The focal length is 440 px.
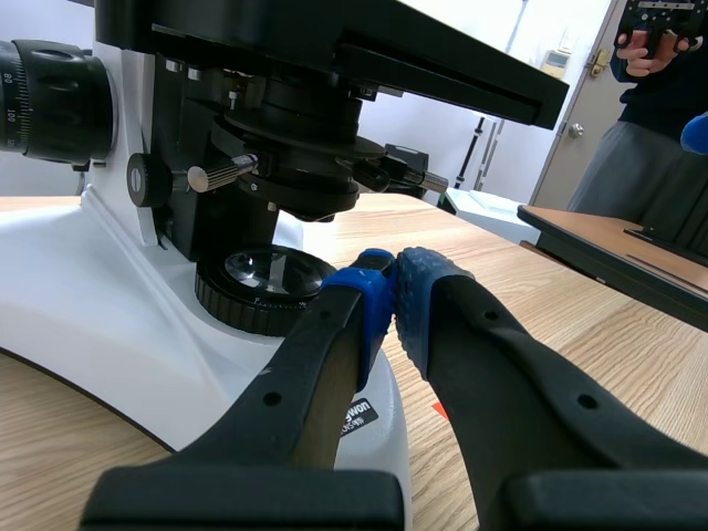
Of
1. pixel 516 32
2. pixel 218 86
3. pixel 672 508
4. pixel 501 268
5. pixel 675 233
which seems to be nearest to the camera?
pixel 672 508

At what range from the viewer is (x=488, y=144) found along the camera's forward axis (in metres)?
2.786

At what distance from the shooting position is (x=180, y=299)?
0.172 metres

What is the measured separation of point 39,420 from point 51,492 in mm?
41

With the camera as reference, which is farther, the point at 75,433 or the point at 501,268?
the point at 501,268

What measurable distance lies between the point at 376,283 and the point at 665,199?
51.30 inches

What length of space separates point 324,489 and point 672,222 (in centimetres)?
133.7

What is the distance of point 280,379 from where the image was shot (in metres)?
0.074

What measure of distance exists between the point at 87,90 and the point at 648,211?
132.9cm

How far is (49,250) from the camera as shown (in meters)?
0.208

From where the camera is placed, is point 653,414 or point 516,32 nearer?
point 653,414

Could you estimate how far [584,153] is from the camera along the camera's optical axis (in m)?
2.546

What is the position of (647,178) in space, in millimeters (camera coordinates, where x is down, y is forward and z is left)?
(-250, 1133, -762)

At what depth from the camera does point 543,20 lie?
2.562 metres

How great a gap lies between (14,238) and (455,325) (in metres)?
0.225

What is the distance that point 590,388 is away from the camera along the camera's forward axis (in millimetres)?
70

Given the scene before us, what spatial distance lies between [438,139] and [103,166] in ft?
8.802

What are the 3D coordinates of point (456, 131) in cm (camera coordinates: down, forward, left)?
(-91.0, 277.2, -62.8)

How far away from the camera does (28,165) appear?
1.163 metres

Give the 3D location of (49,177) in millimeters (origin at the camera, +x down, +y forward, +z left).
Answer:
(-269, 1207, 865)

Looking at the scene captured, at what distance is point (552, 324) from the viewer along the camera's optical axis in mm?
424

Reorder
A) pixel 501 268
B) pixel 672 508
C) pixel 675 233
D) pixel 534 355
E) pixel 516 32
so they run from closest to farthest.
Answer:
pixel 672 508
pixel 534 355
pixel 501 268
pixel 675 233
pixel 516 32

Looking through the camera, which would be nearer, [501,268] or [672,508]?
[672,508]
